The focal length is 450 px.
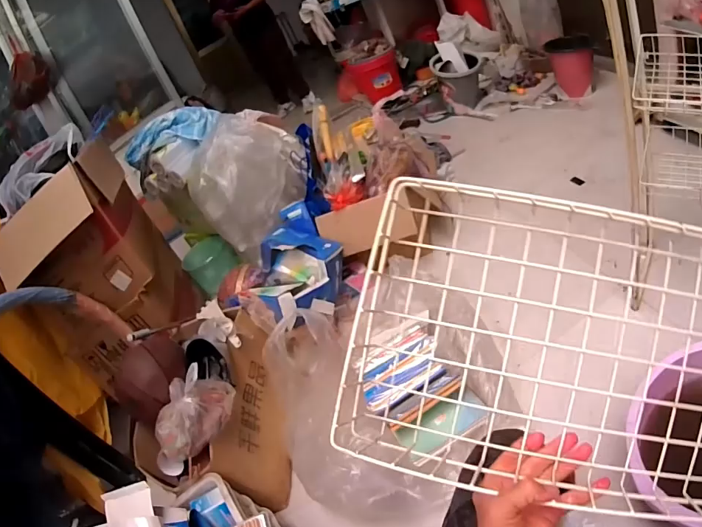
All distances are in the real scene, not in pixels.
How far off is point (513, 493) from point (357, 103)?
280.8cm

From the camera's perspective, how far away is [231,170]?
1.358m

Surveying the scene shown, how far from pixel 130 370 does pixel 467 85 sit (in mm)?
1903

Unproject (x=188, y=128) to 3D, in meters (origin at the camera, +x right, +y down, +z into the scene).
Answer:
(-0.641, -0.512, 1.617)

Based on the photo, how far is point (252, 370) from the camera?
3.838 feet

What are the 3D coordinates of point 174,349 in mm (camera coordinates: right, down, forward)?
(-466, 214, 1105)

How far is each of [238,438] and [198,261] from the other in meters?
0.911

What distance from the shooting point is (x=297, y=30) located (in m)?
5.090

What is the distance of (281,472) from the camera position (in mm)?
1020

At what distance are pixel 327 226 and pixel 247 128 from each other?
1.332 feet

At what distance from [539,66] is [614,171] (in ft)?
3.378

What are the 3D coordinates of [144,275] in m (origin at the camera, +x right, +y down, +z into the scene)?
(-0.621, 0.027, 1.252)

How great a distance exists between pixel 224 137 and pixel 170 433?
885 mm

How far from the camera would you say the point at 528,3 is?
198.3 cm

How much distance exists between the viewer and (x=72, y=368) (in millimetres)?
1355

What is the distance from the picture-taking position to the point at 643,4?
45.18 inches

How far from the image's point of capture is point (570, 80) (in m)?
1.835

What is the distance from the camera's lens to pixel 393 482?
2.616 ft
